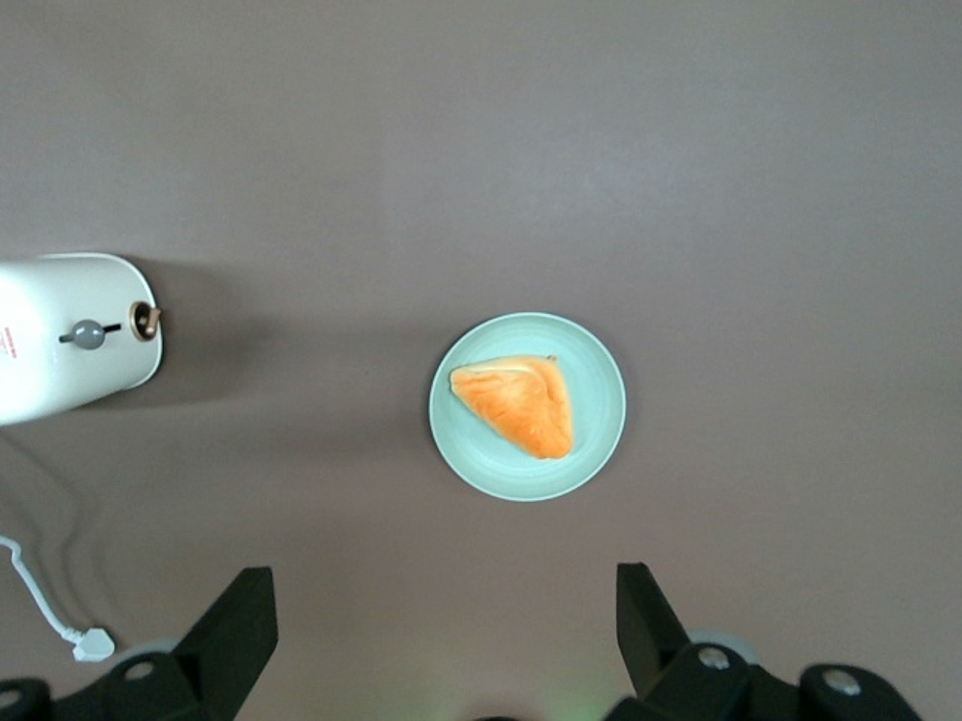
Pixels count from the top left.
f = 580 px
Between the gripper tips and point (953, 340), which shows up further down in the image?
the gripper tips
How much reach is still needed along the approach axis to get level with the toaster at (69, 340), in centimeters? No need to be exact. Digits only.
30
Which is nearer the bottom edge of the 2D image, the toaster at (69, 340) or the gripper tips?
the gripper tips
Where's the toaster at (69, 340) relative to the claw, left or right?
left
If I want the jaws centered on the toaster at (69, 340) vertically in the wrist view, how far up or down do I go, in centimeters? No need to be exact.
up 3
